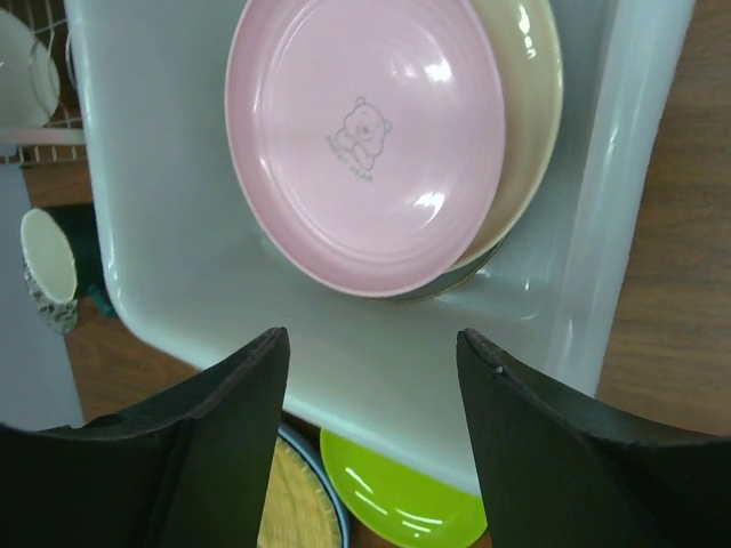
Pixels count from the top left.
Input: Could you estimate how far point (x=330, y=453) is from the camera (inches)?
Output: Approximately 15.5 inches
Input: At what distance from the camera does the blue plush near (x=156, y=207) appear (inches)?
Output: Blue plush not found
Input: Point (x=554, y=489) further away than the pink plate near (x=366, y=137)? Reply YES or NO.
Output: NO
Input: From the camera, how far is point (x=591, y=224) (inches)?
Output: Approximately 5.9 inches
